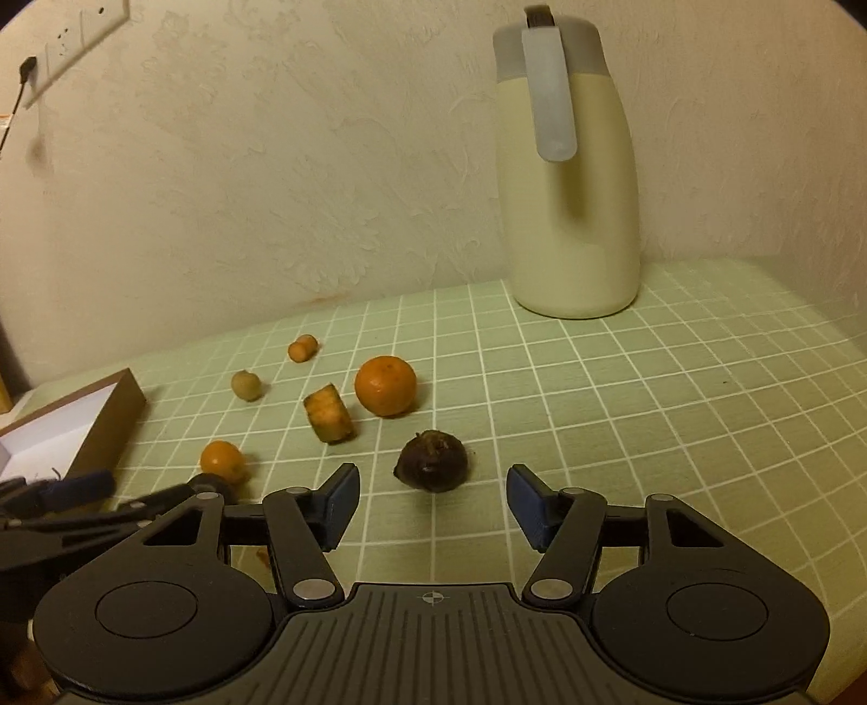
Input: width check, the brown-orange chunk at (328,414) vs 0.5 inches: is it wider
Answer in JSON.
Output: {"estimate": true}
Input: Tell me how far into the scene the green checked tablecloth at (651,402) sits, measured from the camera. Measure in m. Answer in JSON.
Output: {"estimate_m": 0.243}
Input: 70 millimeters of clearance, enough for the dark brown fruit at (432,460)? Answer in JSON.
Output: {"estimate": true}
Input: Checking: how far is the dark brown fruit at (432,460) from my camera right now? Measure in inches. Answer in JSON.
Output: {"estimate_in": 8.5}
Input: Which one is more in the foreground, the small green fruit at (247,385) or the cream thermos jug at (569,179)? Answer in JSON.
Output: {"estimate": "cream thermos jug"}
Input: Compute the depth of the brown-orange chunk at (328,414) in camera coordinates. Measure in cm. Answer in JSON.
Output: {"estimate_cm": 25.4}
